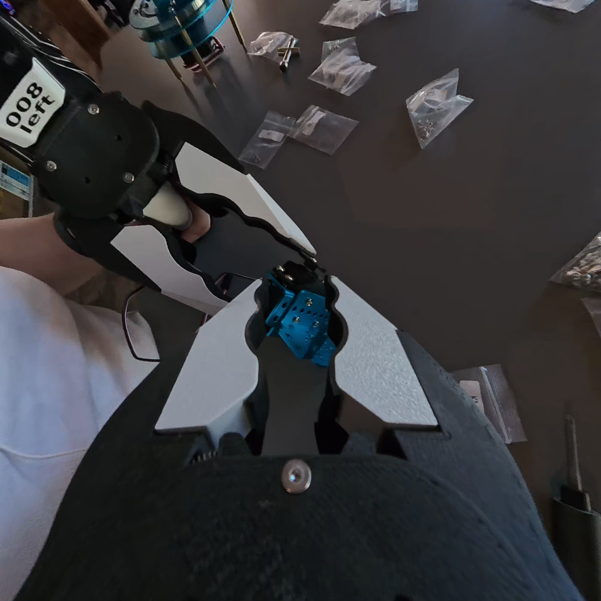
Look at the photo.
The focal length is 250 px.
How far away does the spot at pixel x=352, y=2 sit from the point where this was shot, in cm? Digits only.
29.2
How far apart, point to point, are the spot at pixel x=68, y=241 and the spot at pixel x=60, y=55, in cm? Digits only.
196.3
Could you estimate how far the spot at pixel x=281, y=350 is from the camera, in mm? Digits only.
195
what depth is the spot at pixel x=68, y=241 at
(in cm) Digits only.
21.9
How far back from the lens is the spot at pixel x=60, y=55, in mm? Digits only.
1322
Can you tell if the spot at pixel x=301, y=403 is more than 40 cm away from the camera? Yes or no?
no
